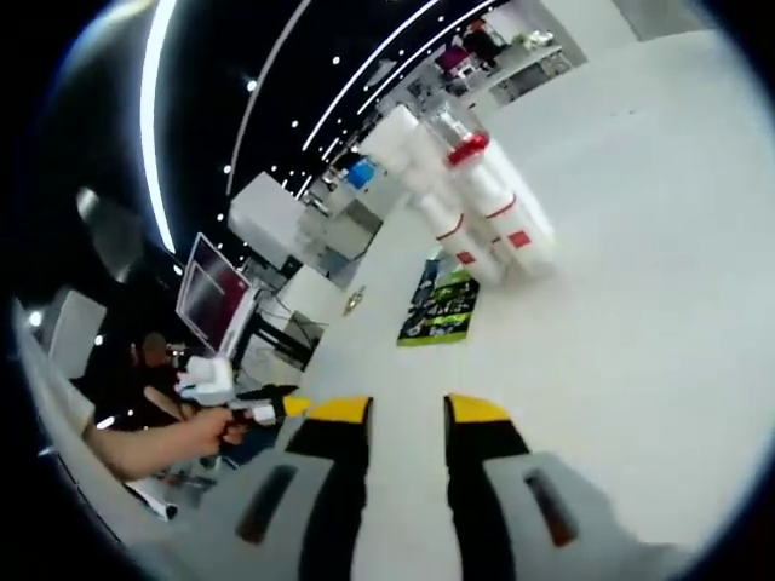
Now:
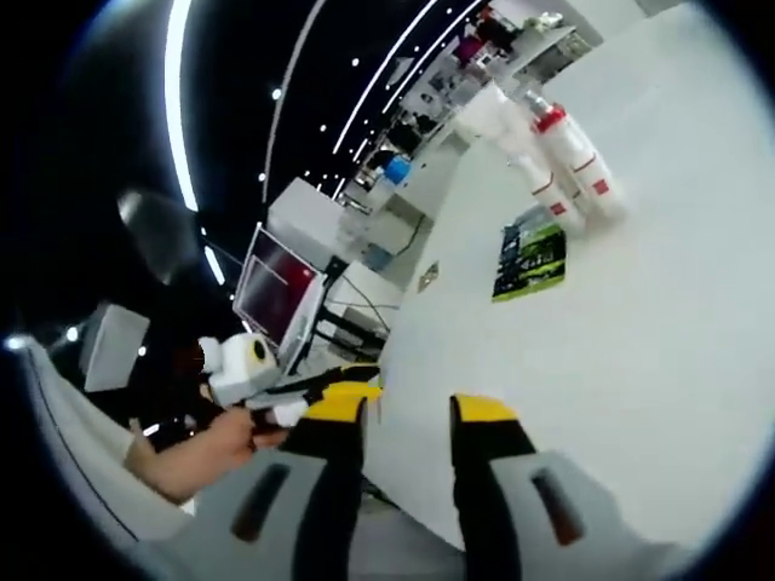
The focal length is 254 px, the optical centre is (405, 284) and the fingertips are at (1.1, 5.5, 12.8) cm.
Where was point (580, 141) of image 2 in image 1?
[498, 182]
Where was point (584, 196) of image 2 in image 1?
[503, 244]
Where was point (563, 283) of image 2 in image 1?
[465, 341]
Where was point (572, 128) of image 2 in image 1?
[489, 167]
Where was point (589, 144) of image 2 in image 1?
[513, 185]
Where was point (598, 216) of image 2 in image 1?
[518, 268]
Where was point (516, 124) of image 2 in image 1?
[424, 156]
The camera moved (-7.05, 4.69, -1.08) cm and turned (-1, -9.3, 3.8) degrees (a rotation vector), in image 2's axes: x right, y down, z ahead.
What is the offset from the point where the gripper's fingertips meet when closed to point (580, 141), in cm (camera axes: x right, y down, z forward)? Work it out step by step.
Same point in image 1: (498, 182)
Lens distortion: too large to triangulate
Depth by eye ≈ 16.1 cm
Right of the camera ≈ 15.8 cm
Down from the camera ≈ -13.0 cm
Offset = (right, down, depth) − fingertips = (15.8, -13.0, 16.1) − (1.1, 5.5, 12.8) = (14.7, -18.5, 3.3) cm
Between the fingers? no
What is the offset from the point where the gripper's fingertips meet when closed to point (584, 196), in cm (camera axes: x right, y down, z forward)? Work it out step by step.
Same point in image 1: (503, 244)
Lens distortion: too large to triangulate
Depth by eye ≈ 20.9 cm
Right of the camera ≈ 19.0 cm
Down from the camera ≈ -9.3 cm
Offset = (right, down, depth) − fingertips = (19.0, -9.3, 20.9) − (1.1, 5.5, 12.8) = (17.9, -14.8, 8.1) cm
Between the fingers? no
